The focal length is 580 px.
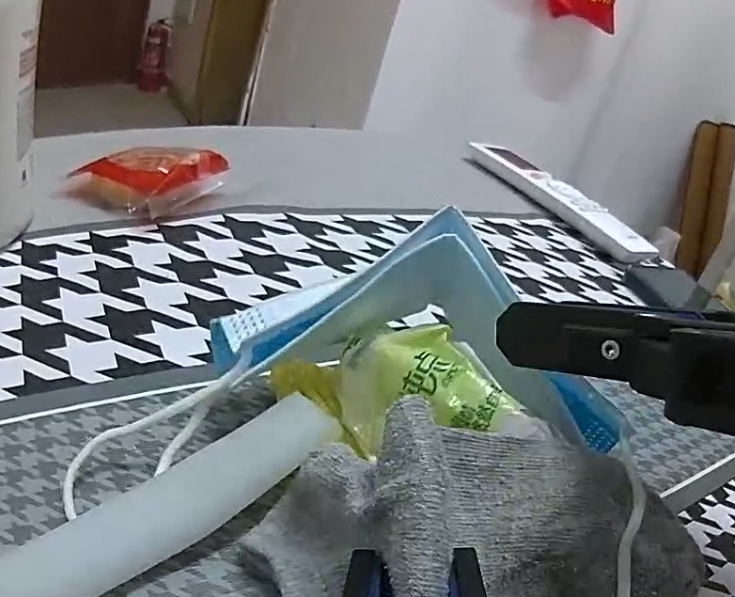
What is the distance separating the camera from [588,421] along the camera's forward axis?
152 mm

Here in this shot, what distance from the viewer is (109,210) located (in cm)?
29.6

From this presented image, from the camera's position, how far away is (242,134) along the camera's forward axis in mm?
438

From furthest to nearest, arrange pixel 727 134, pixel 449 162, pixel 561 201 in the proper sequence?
pixel 727 134 > pixel 449 162 > pixel 561 201

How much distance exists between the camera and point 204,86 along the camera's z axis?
2570 mm

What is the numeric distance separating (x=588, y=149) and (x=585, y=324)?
177.7cm

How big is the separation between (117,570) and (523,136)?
5.343ft

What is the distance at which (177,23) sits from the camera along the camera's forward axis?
307.6cm

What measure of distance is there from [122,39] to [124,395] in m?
3.742

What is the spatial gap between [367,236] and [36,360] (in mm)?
193

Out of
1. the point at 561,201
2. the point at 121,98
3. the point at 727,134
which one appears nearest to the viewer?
the point at 561,201

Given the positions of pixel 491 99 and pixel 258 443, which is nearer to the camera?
pixel 258 443

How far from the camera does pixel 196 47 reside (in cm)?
268.3

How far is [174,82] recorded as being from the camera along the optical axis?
308.0cm

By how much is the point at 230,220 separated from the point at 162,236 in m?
0.041

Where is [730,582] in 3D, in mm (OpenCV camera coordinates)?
(139, 102, 169)

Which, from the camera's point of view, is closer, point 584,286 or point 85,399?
point 85,399

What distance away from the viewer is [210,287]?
25.3 cm

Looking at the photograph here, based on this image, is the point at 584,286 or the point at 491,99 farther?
the point at 491,99

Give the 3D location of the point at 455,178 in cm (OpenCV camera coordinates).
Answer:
(6.9, -9.9, 46.0)

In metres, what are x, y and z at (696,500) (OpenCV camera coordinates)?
(0.140, 0.080, 0.205)

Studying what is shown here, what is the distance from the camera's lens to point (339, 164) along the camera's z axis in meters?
0.420

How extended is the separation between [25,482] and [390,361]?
116 mm
